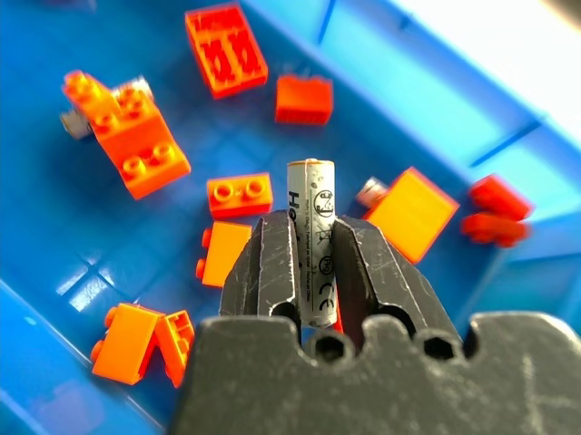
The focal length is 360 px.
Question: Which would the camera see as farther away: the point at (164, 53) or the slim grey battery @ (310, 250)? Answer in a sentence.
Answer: Of the point at (164, 53) and the slim grey battery @ (310, 250), the one farther from the camera is the point at (164, 53).

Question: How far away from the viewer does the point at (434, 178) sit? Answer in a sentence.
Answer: In this image, the depth of the point at (434, 178) is roughly 214 millimeters.

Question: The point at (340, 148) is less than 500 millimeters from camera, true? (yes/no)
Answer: Yes

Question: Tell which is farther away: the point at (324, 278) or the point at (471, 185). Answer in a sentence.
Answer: Ranking the point at (324, 278) and the point at (471, 185) by depth, the farther comes out as the point at (471, 185).

